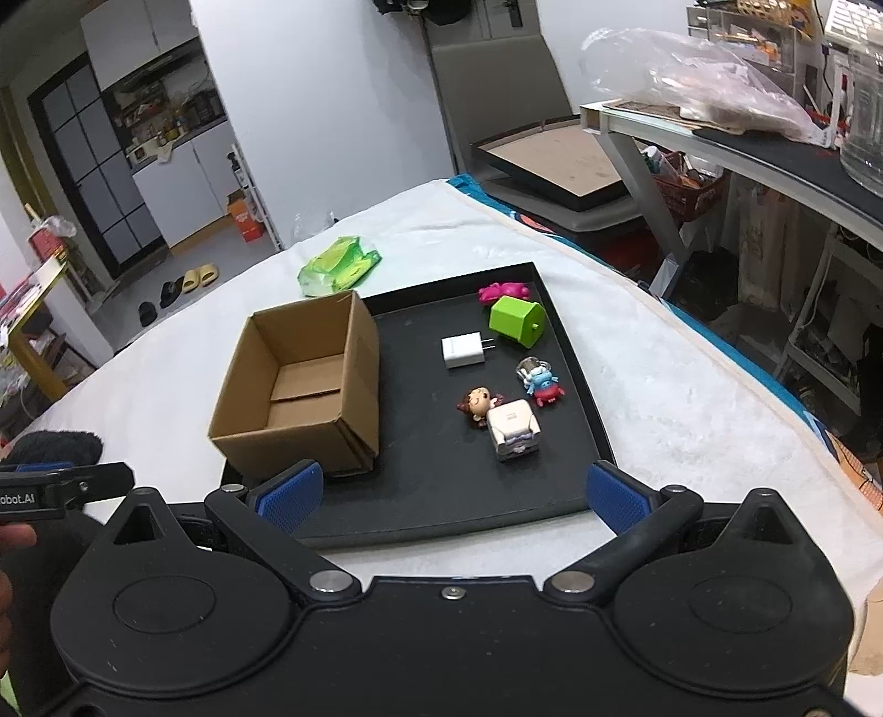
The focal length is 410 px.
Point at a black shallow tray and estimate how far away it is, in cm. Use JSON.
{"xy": [436, 479], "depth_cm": 38.4}
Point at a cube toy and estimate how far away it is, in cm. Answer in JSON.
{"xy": [519, 320], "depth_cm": 44.8}
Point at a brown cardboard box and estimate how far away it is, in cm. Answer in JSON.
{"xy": [298, 394], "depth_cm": 47.6}
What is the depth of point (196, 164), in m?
2.055
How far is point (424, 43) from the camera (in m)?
1.373
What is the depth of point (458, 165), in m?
1.813
